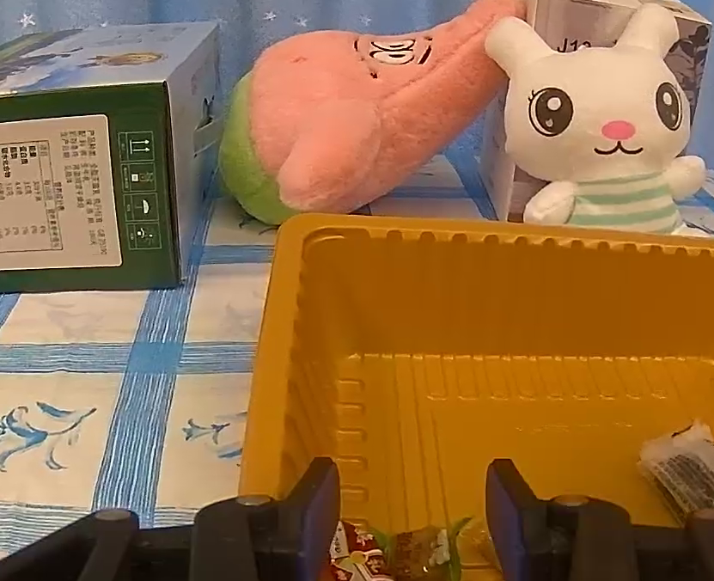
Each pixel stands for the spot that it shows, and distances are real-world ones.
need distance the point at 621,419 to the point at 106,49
41.1 centimetres
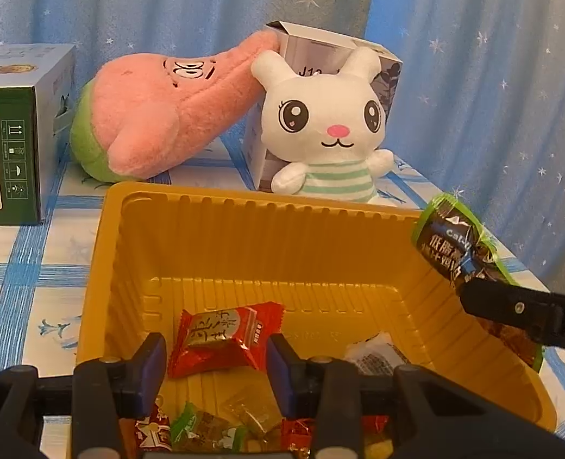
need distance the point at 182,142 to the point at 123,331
24.0 centimetres
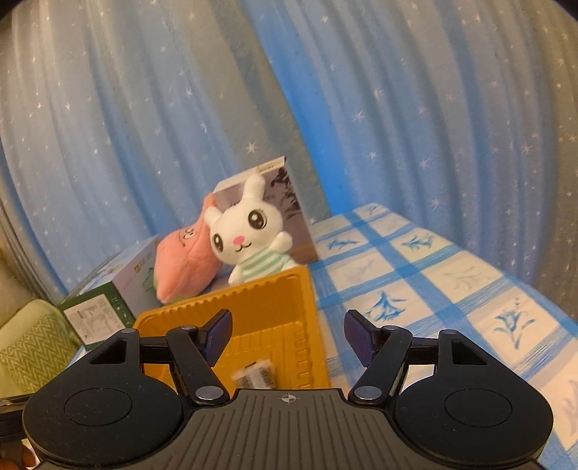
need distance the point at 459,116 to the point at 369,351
62.9 centimetres
